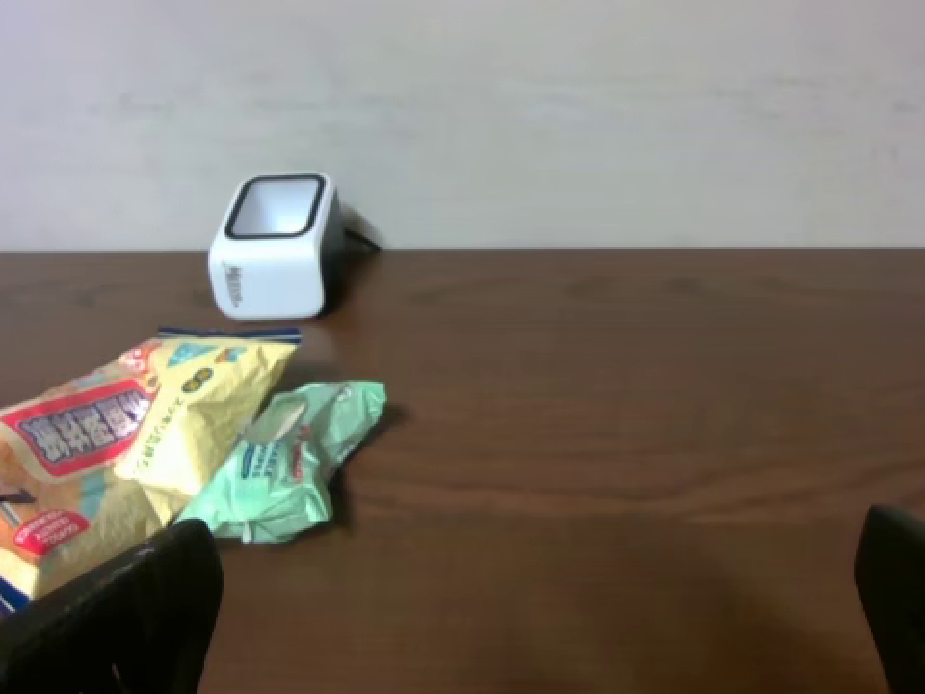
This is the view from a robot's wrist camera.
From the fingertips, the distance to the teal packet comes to 23.4 centimeters.
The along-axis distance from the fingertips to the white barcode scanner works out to 39.4 centimeters.
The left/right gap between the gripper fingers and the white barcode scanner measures 19.5 centimeters left.
